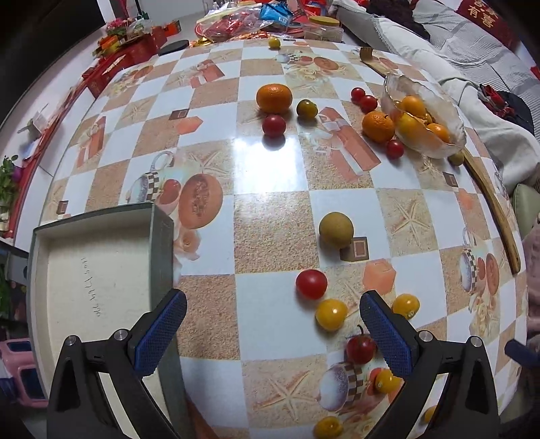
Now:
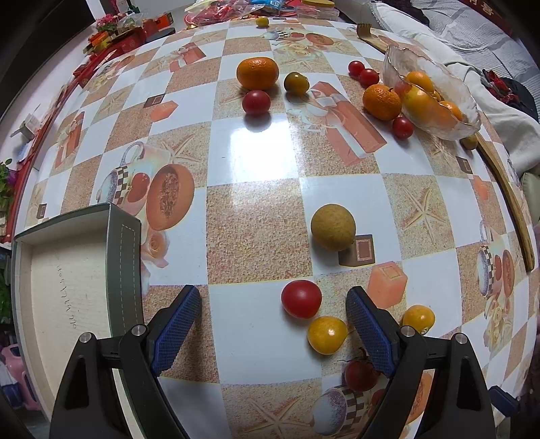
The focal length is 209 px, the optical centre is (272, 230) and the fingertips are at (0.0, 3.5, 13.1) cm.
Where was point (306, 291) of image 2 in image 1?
[316, 278]
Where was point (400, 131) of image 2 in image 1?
[393, 152]
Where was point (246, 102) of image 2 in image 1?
[265, 125]
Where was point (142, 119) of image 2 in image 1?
[168, 130]
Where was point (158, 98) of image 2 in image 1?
[182, 112]
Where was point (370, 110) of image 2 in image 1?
[368, 133]
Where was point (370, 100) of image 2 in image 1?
[368, 125]
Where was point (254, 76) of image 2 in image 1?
[272, 102]
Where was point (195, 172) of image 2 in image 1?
[223, 181]
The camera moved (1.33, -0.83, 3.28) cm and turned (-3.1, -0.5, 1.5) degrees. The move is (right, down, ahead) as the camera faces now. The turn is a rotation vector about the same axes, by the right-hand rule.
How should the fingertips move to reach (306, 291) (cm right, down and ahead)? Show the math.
In image 1: (316, 278)
Lens distortion: small
Corrected for the turn = (316, 278) rotated by (3.1, 0.5, -1.5) degrees = (319, 265)
Parallax in y = 265 - 291 = -26 px
Pixels from centre = 265 - 230 = 35 px
Depth = (focal length * move down - pixels from centre * move ahead) / parallax = (209 * (-0.83) - 35 * 3.28) / (-26) = (-173.47 - 114.8) / (-26) = -288.27 / (-26) = 11.1 cm
Right of the camera ≈ 1.9 cm
Down from the camera ≈ 3.4 cm
Offset = (right, down, depth) - fingertips = (1.9, 3.4, 11.1) - (0.0, 3.5, 13.1) = (1.9, -0.1, -2.0) cm
Between the fingers? yes
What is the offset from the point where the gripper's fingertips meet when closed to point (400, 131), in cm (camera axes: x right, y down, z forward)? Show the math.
In image 1: (393, 152)
Lens distortion: too large to triangulate
Depth ≈ 14.0 cm
Right of the camera ≈ 11.0 cm
Down from the camera ≈ -8.5 cm
Offset = (right, down, depth) - fingertips = (11.0, -8.5, 14.0) - (0.0, 3.5, 13.1) = (11.0, -12.0, 0.9) cm
Between the fingers? no
